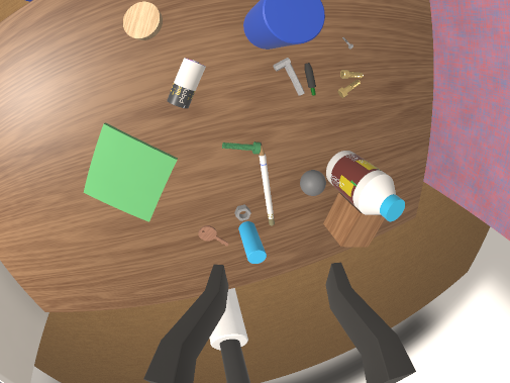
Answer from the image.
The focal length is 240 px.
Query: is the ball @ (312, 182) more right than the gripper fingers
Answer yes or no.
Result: yes
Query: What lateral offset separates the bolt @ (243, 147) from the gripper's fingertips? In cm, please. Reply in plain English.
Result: To be in line with the bolt @ (243, 147), the fingertips should slide 3.5 centimetres left.
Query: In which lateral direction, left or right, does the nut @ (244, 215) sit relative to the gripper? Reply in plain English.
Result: With the gripper as reference, the nut @ (244, 215) sits to the left.
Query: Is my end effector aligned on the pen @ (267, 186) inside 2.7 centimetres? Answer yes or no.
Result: no
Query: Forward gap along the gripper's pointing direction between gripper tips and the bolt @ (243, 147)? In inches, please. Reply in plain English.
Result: Only counting the approach direction, the bolt @ (243, 147) is forward of the fingertip plane by 7.1 inches.
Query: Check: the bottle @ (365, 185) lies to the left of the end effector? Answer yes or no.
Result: no
